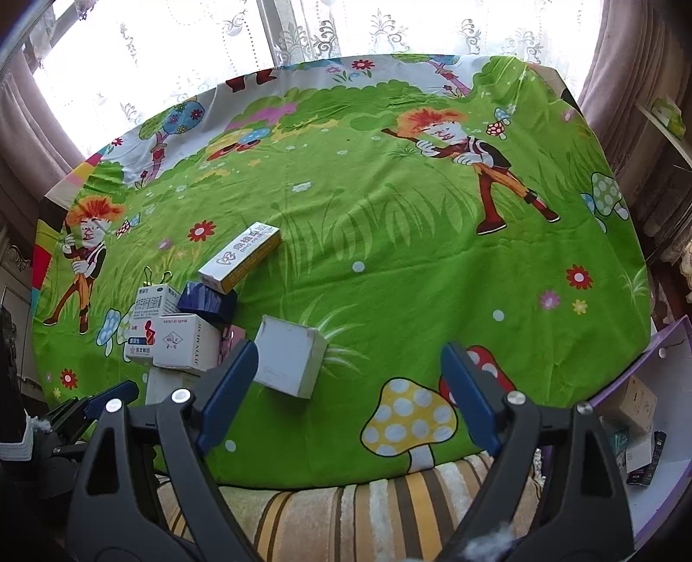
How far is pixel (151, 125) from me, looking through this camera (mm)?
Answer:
410 millimetres
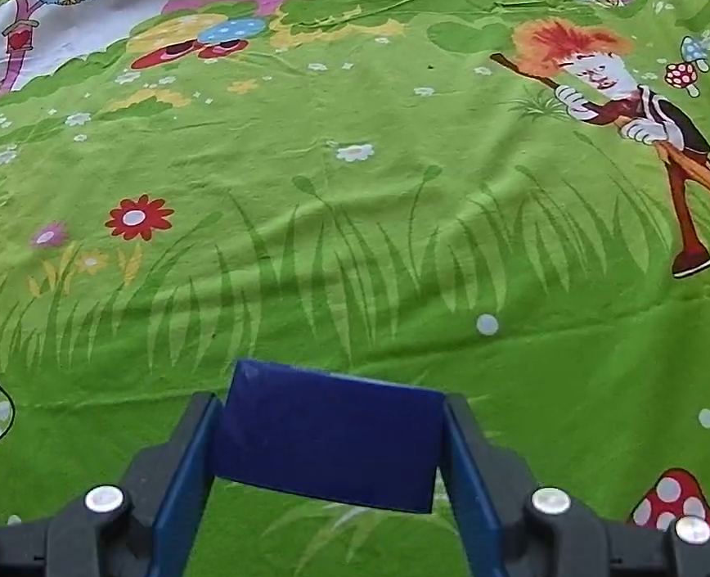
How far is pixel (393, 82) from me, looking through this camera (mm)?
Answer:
319 millimetres
